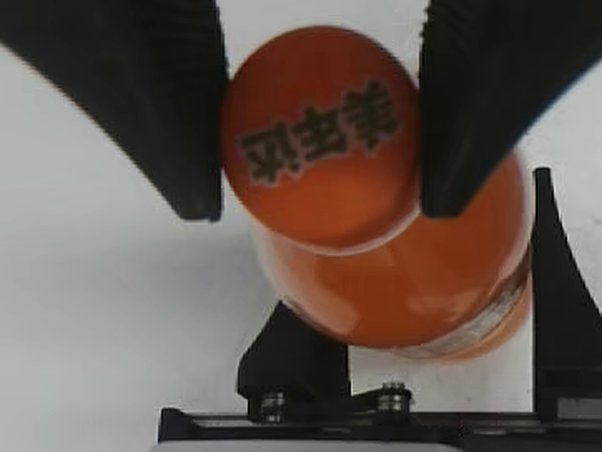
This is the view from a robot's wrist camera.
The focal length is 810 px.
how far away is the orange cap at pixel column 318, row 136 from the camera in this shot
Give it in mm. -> The depth of the orange cap at pixel column 318, row 136 is 111 mm.
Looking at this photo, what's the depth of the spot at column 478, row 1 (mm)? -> Looking through the camera, the spot at column 478, row 1 is about 82 mm away.
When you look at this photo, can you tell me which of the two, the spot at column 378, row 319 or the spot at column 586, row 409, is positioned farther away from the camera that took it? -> In this photo, of the spot at column 378, row 319 and the spot at column 586, row 409, the more distant one is the spot at column 586, row 409.
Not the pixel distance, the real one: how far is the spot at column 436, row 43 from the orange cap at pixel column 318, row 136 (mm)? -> The segment joining the spot at column 436, row 43 and the orange cap at pixel column 318, row 136 has a length of 19 mm.
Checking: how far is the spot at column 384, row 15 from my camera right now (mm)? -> From the lens, the spot at column 384, row 15 is about 367 mm away.
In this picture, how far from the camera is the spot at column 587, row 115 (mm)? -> The spot at column 587, row 115 lies at roughly 339 mm from the camera.
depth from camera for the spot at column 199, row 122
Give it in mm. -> The depth of the spot at column 199, row 122 is 101 mm.
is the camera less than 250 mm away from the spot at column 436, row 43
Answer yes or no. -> Yes
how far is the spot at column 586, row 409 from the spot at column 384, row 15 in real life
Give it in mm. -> A straight line from the spot at column 384, row 15 to the spot at column 586, row 409 would be 209 mm long.
